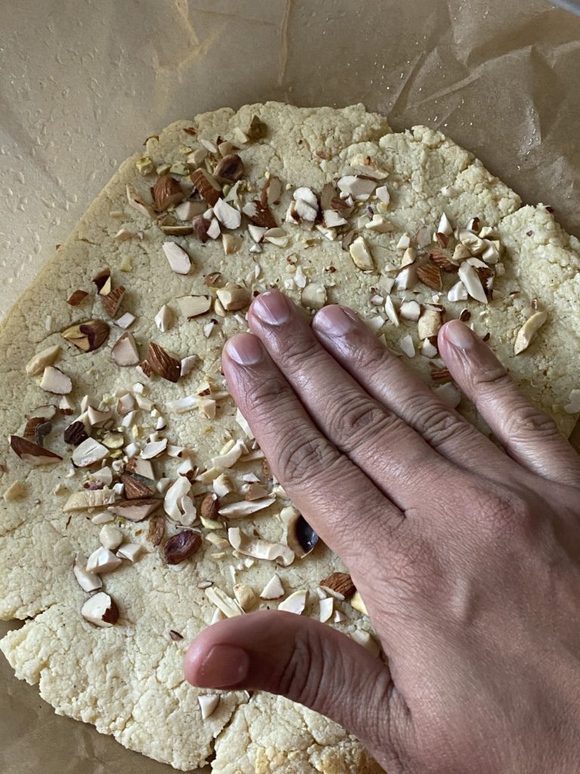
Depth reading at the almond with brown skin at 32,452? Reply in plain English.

I'd estimate 32.7 cm.

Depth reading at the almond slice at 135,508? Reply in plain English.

I'd estimate 32.0 cm.

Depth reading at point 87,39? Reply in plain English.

I'd estimate 37.7 cm.

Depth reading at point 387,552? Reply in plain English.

I'd estimate 28.3 cm.

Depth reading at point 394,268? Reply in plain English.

I'd estimate 33.9 cm.

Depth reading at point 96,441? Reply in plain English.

I'd estimate 32.7 cm.

